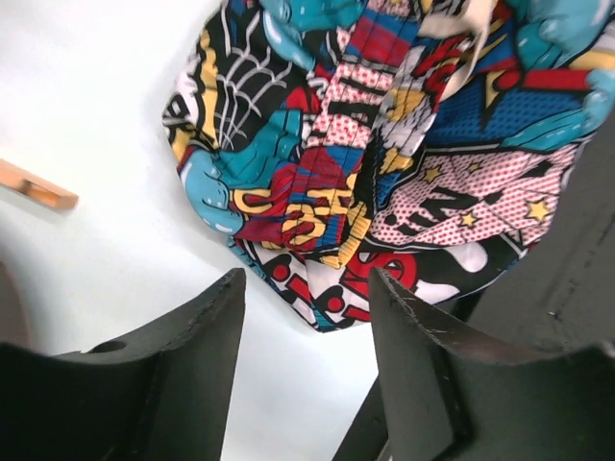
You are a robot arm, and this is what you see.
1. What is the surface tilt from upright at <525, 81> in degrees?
59°
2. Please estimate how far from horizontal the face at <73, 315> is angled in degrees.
0°
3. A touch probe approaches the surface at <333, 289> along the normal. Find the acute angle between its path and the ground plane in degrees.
83°
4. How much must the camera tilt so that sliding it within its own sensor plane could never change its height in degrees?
6°
